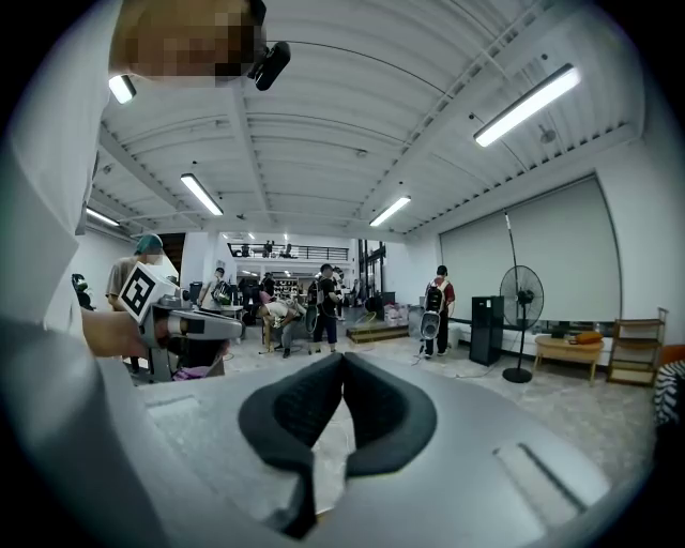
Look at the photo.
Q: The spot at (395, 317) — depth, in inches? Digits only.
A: 175.8
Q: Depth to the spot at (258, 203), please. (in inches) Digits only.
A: 116.0
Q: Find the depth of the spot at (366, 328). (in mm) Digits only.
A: 3964
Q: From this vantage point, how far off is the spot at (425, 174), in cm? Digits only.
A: 216.1
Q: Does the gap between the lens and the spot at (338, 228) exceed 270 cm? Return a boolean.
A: true
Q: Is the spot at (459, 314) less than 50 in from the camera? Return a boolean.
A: false
